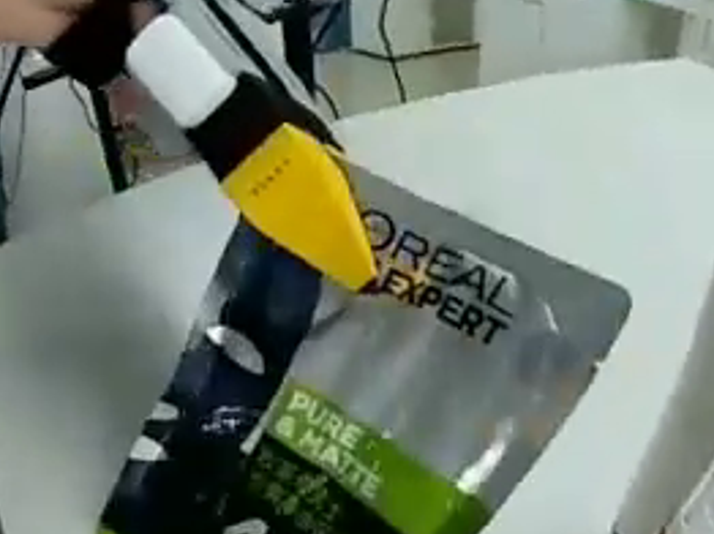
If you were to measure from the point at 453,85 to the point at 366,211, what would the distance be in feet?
10.444

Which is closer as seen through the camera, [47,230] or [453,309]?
[453,309]

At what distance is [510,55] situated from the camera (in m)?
2.803

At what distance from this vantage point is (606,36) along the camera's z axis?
2.273 metres

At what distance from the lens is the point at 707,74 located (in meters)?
0.814

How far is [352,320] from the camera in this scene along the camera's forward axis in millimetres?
157

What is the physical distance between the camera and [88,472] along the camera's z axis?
0.680 ft

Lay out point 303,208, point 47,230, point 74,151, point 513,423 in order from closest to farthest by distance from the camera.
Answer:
point 513,423 < point 303,208 < point 47,230 < point 74,151

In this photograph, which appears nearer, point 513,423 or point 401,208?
point 513,423

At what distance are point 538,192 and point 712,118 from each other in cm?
38.8

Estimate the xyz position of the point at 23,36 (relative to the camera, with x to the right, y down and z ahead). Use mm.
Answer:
(-137, -101, 197)

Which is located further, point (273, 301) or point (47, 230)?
point (47, 230)

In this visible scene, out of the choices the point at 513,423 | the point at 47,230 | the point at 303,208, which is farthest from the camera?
the point at 47,230

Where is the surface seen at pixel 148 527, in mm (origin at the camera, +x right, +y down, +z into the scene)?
(-70, 84, 166)

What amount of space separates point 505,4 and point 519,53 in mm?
271

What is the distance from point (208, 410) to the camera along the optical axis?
170 mm

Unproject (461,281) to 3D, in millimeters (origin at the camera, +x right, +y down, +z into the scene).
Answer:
(27, 4, 147)

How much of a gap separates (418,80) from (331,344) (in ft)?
10.760

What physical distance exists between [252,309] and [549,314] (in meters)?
0.088

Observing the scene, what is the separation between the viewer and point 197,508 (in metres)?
0.159

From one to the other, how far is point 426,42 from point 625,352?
145.06 inches

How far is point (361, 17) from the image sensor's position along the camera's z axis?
3.505 meters

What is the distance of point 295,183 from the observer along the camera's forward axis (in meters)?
0.149
